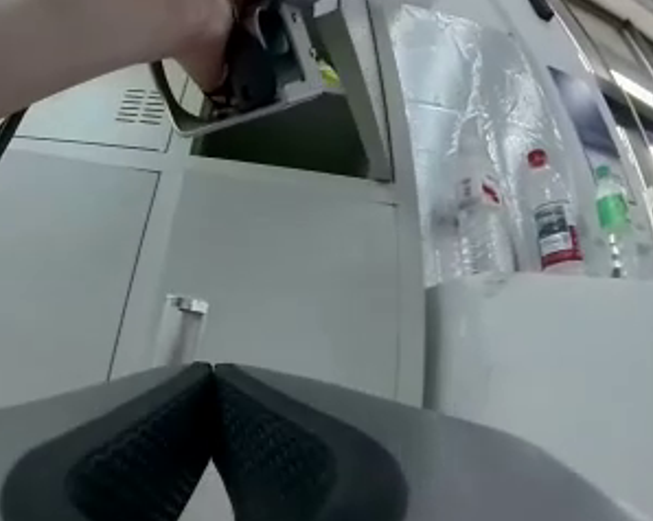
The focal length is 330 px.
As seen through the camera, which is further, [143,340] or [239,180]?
[239,180]

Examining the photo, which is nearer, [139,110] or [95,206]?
[95,206]

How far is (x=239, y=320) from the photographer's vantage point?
0.326m

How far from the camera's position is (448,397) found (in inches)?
14.24

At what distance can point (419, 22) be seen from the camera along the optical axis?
0.679m

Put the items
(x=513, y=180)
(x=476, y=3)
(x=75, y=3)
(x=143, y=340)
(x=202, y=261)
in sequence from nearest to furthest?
(x=75, y=3)
(x=143, y=340)
(x=202, y=261)
(x=513, y=180)
(x=476, y=3)

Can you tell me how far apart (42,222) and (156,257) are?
6.06 inches

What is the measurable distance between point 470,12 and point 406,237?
182.2 cm

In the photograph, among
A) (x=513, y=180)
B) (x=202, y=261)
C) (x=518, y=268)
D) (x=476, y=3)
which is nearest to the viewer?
(x=202, y=261)

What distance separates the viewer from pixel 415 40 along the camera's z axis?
2.129ft

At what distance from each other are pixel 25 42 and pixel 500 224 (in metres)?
0.512

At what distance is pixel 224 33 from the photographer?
12.4cm

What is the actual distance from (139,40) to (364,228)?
0.326 m

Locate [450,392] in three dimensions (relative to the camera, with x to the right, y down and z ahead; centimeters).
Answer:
(13.5, 14.0, 36.1)

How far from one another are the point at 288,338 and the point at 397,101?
1.213 ft

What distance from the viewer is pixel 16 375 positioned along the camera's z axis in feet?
0.793

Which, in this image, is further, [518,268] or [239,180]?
[518,268]

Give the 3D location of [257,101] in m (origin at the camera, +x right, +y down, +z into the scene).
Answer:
(-0.030, -0.076, 0.145)

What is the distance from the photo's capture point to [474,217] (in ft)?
1.532

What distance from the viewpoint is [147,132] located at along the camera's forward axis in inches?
13.91

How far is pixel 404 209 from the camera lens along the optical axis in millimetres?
417

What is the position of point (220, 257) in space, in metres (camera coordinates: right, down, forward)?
(-0.111, -0.002, 0.337)

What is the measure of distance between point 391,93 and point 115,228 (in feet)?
1.422
